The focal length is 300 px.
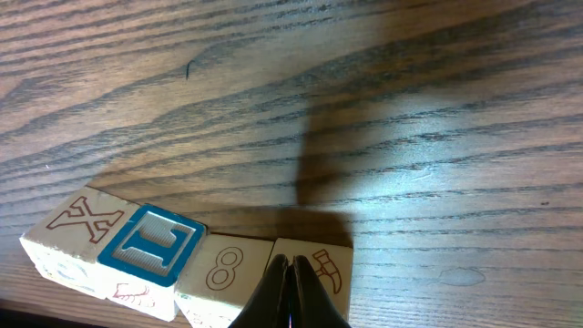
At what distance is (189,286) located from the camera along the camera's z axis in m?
0.11

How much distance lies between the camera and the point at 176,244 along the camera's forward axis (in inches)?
4.57

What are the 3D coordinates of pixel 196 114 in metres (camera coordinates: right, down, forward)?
(-0.029, -0.015, 0.093)

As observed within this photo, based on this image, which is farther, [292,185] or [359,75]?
[292,185]

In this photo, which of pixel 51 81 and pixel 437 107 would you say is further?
pixel 51 81

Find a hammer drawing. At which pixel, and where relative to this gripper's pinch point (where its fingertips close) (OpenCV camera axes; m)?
[327,267], offset (0.014, 0.003, 0.011)

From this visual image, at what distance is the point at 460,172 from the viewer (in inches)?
3.26

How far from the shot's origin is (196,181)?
4.39 inches

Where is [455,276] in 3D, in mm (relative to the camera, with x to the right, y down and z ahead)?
(62, 42, 109)

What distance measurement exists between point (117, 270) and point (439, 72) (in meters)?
0.12

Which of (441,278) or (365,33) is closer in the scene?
(365,33)

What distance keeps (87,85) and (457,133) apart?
4.46 inches

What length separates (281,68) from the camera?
0.254 ft

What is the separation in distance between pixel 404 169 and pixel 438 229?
28 mm

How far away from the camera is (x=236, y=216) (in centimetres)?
11.8

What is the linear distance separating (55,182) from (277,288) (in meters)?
0.13

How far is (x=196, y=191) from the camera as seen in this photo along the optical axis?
0.12 m

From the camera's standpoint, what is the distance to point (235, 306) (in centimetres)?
10.0
